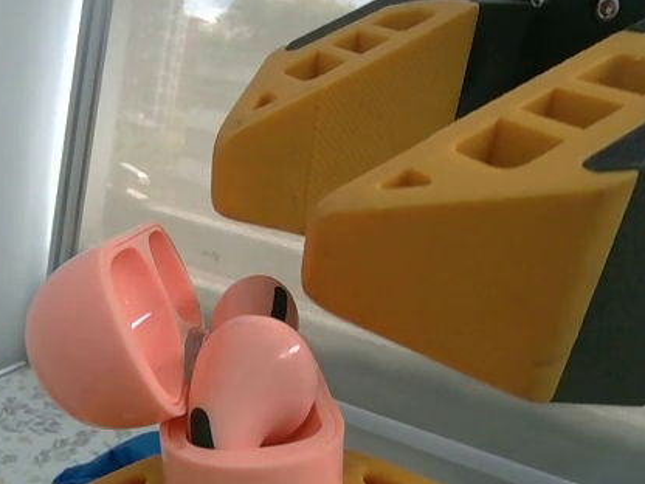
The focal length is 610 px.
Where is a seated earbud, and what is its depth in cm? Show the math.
Location: (255, 377)
Edge pixels: (191, 382), (318, 382)
Span in pixels = 318 − 191 = 127 px
Real span ≈ 1.5 cm
Distance = focal length × real span ÷ span in pixels = 610 × 1.5 ÷ 127 = 7.2 cm
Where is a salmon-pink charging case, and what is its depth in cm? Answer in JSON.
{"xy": [110, 318], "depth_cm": 6.4}
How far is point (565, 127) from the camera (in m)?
0.080
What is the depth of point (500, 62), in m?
0.130
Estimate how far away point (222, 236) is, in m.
0.889
